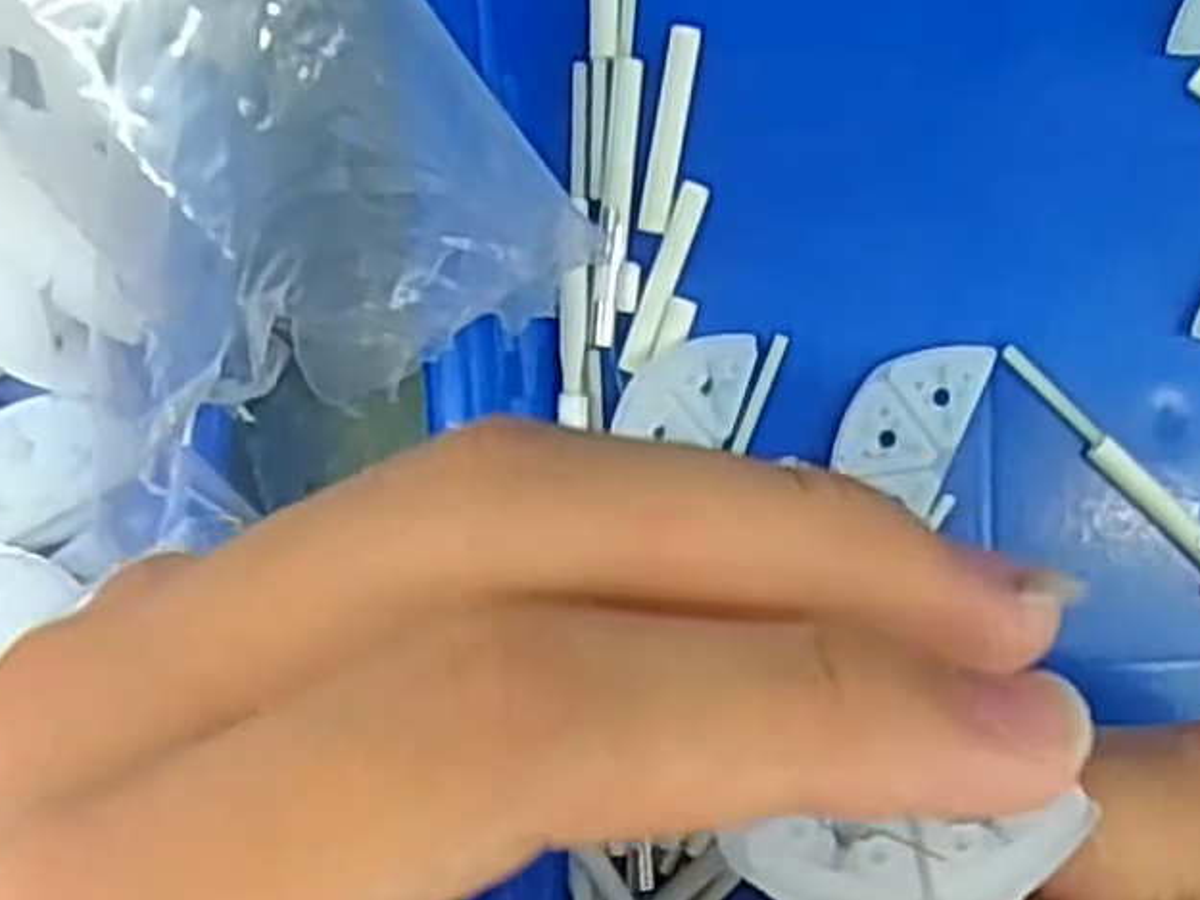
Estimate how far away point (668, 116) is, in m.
0.231
